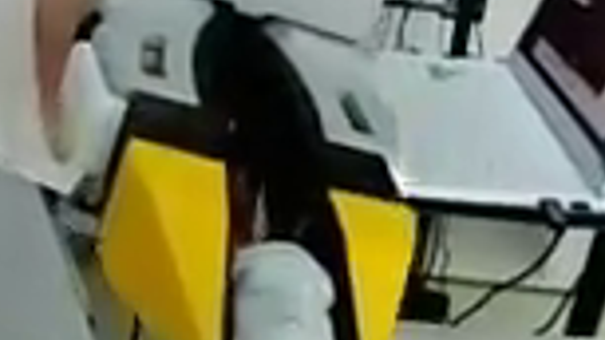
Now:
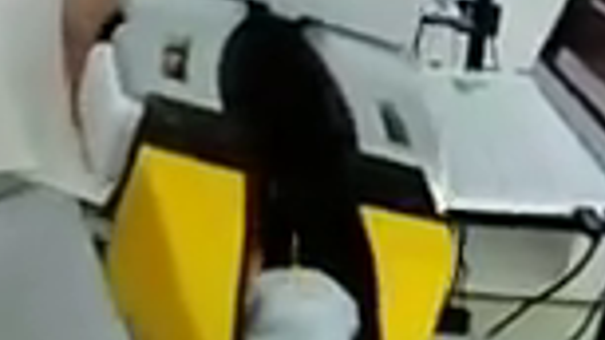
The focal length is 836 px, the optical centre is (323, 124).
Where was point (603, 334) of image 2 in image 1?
[572, 326]
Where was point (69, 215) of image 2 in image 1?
[32, 200]
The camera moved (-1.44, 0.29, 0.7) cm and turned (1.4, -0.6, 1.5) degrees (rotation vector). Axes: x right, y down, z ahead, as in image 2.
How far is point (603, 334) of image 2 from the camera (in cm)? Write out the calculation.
In image 1: (572, 326)
Lens distortion: too large to triangulate
Depth ≈ 82.2 cm
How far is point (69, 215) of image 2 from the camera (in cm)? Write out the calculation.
In image 1: (32, 200)
Lens distortion: too large to triangulate
Depth ≈ 37.6 cm
